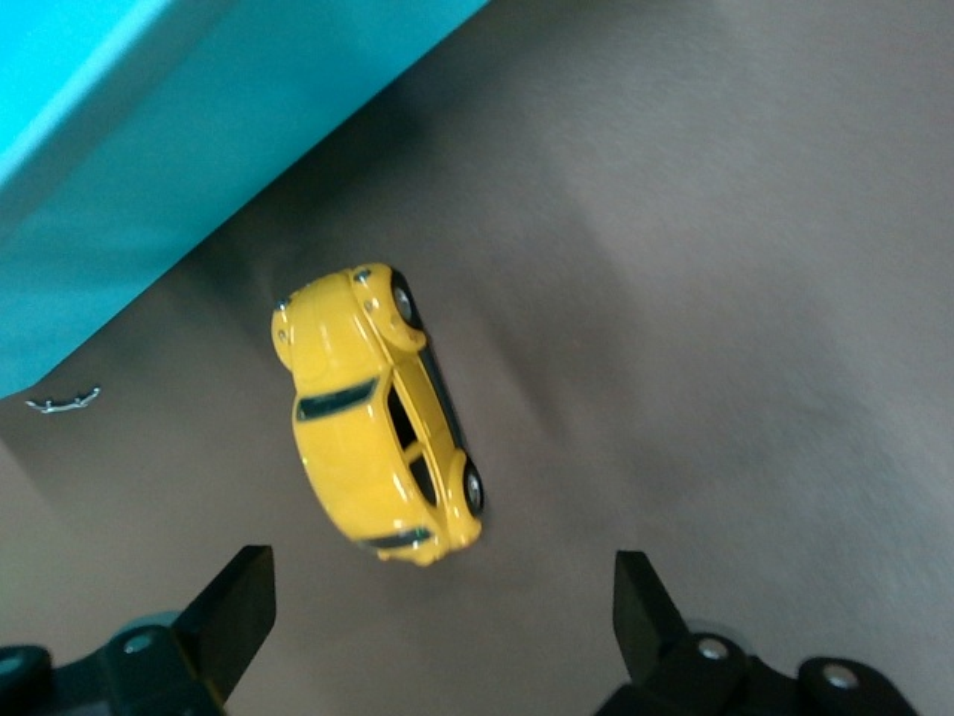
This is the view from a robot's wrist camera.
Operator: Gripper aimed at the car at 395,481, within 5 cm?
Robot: yes
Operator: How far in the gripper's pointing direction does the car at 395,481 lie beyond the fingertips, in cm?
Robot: 1.5 cm
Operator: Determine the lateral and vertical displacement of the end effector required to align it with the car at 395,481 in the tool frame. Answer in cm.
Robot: left 1.6 cm, up 2.5 cm
